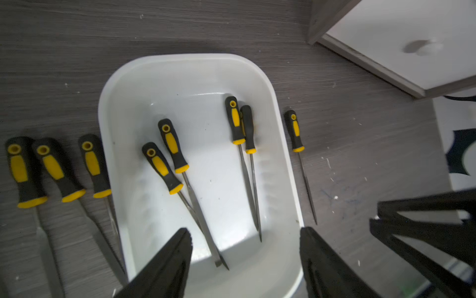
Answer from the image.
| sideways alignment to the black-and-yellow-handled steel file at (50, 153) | left 18 cm |
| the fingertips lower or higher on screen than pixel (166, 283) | higher |
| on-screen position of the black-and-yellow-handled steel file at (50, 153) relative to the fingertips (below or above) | above |
